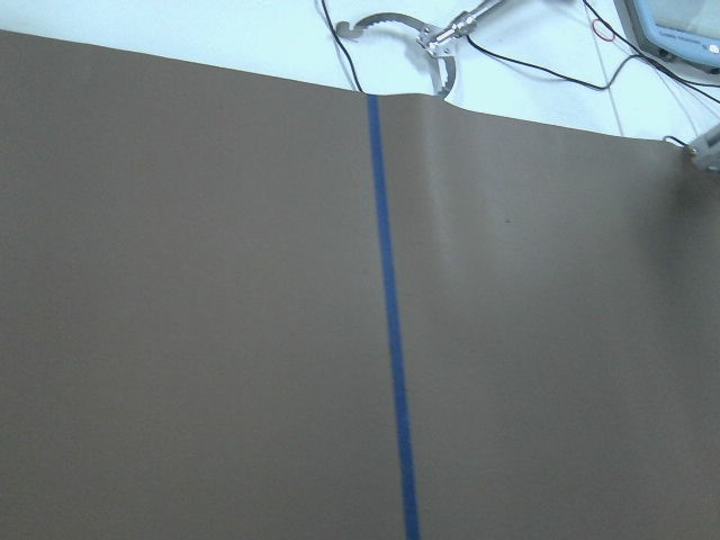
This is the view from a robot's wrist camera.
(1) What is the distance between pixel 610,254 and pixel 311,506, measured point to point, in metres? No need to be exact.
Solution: 0.35 metres.
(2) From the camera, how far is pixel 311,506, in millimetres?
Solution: 343 millimetres.
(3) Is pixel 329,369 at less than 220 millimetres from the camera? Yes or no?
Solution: No.
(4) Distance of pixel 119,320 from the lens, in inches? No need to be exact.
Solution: 14 inches.
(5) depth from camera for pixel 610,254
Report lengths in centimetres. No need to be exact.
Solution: 49 centimetres.
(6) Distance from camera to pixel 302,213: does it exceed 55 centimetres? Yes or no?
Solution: No.
